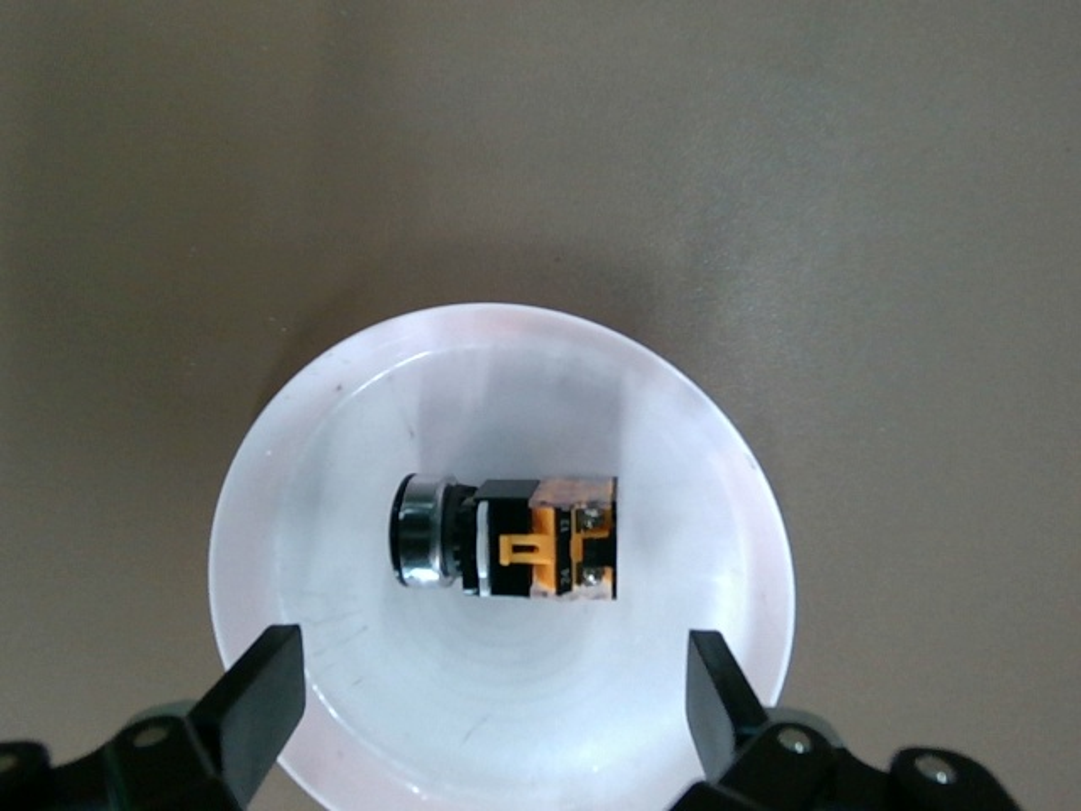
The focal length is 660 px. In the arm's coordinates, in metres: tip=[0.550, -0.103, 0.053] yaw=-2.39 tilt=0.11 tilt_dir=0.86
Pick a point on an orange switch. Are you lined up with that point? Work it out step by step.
Orange switch: pixel (507, 539)
Where the gripper would land: (530, 562)
Offset right in the picture ≈ -0.001 m
Offset up in the picture ≈ 0.020 m
Picture right, in the arm's axes = (cos(yaw), sin(yaw)) = (cos(-2.39), sin(-2.39)) = (-0.731, -0.683)
Picture up, in the arm's axes = (-sin(yaw), cos(yaw)) = (0.683, -0.731)
Move = offset right * picture right + offset up * picture up = -0.001 * (-0.731, -0.683) + 0.020 * (0.683, -0.731) = (0.014, -0.014) m
New position = tip + move = (0.550, -0.103) + (0.014, -0.014) = (0.564, -0.117) m
Distance to move = sqrt(0.014^2 + (-0.014)^2) = 0.01980 m
Lined up (within 0.02 m)? 0.01980 < 0.02, so yes
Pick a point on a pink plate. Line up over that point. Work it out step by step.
Pink plate: pixel (338, 457)
Where the gripper would land: (530, 562)
Offset right in the picture ≈ -0.063 m
Offset up in the picture ≈ 0.037 m
Picture right, in the arm's axes = (cos(yaw), sin(yaw)) = (cos(-2.39), sin(-2.39)) = (-0.731, -0.683)
Picture up, in the arm's axes = (-sin(yaw), cos(yaw)) = (0.683, -0.731)
Move = offset right * picture right + offset up * picture up = -0.063 * (-0.731, -0.683) + 0.037 * (0.683, -0.731) = (0.071, 0.016) m
New position = tip + move = (0.550, -0.103) + (0.071, 0.016) = (0.621, -0.087) m
Distance to move = sqrt(0.071^2 + 0.016^2) = 0.073 m
Lined up to begin with (within 0.02 m)? 0.073 >= 0.02, so no
